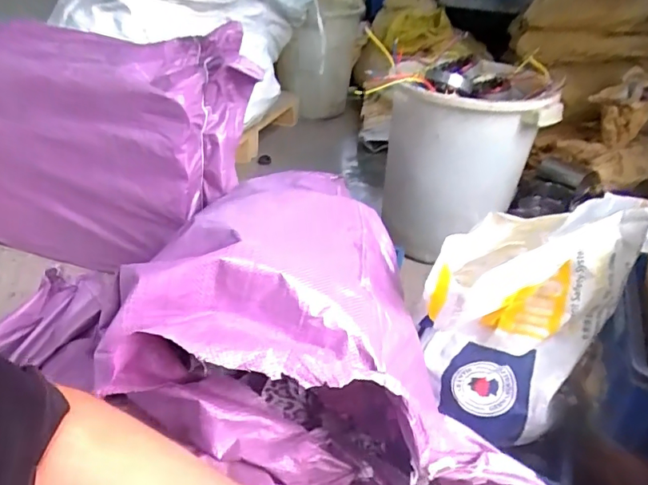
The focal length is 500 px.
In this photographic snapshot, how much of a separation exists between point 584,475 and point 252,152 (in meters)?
1.442

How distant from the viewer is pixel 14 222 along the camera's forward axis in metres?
1.201

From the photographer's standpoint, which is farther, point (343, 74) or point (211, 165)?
point (343, 74)

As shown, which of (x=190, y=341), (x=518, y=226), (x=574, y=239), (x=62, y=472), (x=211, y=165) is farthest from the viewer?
(x=211, y=165)

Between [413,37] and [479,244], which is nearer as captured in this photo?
[479,244]

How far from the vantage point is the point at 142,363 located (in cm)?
53.3

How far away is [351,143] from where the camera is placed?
210.7cm

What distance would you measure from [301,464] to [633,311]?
48.6 centimetres

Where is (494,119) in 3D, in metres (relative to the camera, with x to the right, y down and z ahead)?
(0.377, -0.274, 1.150)

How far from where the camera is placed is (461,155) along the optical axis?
1.241 metres

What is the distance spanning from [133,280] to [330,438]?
306 millimetres

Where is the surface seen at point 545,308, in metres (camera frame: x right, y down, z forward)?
(0.310, 0.093, 0.736)

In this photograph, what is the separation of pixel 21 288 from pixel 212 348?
1095 millimetres

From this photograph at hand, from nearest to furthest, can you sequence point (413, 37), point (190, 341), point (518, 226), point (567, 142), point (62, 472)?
1. point (62, 472)
2. point (190, 341)
3. point (518, 226)
4. point (567, 142)
5. point (413, 37)

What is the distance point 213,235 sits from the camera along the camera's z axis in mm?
574

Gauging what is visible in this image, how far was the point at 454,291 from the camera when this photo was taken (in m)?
0.628

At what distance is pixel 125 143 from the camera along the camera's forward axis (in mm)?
1040

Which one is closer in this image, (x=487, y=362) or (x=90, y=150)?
(x=487, y=362)

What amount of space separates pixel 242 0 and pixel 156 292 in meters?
1.184

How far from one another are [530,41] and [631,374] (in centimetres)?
142.6

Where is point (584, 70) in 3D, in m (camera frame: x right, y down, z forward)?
(0.768, -0.511, 1.560)

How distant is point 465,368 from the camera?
0.763m

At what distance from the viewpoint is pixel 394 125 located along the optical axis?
1347 millimetres
